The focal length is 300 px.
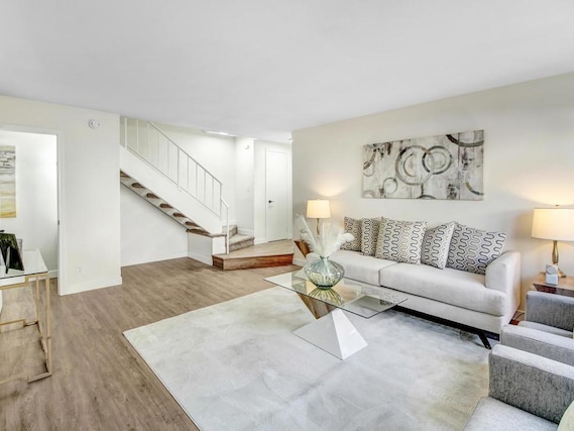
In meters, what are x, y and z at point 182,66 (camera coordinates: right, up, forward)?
(-0.96, 1.36, 2.74)

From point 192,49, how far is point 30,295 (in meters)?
3.98

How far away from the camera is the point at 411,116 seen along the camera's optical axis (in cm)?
404

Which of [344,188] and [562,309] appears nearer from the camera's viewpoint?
[562,309]

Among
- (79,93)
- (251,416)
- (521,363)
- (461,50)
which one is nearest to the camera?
(521,363)

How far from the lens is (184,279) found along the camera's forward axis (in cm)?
470

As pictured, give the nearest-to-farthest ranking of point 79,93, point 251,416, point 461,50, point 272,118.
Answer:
1. point 251,416
2. point 461,50
3. point 79,93
4. point 272,118

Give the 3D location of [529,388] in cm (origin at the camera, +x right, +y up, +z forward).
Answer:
(102, -73, 132)

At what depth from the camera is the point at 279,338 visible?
278 centimetres

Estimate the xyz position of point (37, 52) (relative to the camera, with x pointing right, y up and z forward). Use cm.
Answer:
(-207, 135, 244)

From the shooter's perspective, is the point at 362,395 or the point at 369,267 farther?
the point at 369,267

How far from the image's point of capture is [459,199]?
12.0 feet

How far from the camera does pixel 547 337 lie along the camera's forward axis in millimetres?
1611

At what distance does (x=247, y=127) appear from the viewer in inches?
207

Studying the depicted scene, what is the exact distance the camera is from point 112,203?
14.1ft

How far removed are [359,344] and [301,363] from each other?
58 cm

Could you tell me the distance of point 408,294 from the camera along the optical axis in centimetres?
322

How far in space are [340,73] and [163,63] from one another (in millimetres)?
1635

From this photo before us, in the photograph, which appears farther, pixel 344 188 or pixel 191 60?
pixel 344 188

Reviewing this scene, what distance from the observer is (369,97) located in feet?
12.1

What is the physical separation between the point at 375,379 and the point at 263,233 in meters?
4.93

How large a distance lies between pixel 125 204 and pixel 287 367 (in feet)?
14.9

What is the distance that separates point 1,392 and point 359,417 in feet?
7.82
